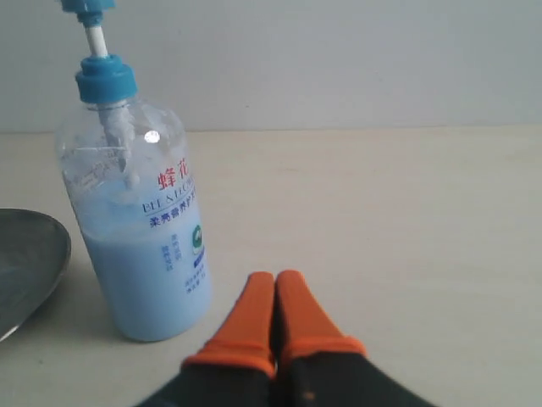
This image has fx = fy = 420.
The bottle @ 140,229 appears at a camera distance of 28cm.
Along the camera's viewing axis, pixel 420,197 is 50cm out.
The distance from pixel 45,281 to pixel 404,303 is 34cm.
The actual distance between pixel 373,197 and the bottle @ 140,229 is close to 31cm.
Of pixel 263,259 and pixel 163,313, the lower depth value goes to pixel 163,313.
